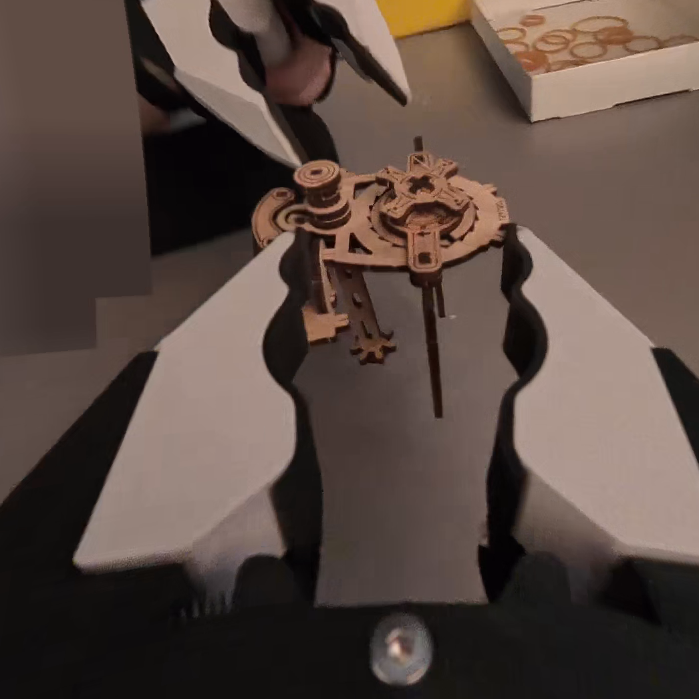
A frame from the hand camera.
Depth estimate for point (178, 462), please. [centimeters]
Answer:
7.8 cm
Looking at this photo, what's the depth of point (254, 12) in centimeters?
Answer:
22.6 cm
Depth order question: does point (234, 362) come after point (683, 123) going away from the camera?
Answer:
No
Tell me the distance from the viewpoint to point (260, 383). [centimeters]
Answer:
8.9 cm
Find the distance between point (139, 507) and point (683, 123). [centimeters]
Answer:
36.1 cm
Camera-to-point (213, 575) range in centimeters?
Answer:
7.2 cm
